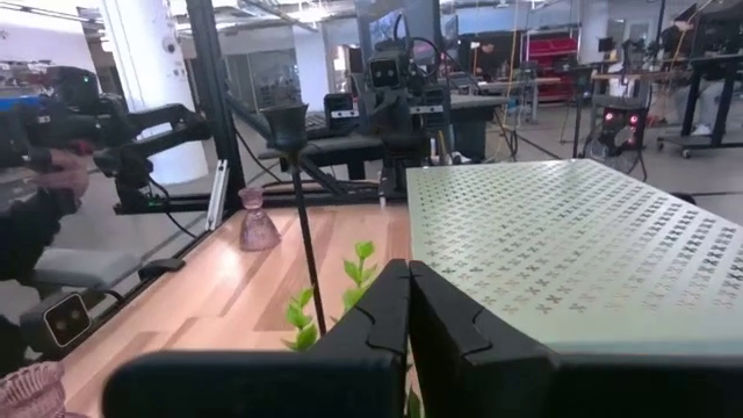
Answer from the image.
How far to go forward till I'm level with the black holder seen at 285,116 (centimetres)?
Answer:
15.0 cm or so.
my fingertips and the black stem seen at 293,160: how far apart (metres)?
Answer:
Looks like 0.168 m.
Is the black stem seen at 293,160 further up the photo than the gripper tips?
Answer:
Yes.
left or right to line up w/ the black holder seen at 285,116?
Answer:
Left, that's it.
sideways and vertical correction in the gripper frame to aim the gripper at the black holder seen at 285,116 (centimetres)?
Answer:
The gripper should go 6.7 cm left and 2.9 cm up.
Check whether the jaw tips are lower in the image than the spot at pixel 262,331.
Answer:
No.
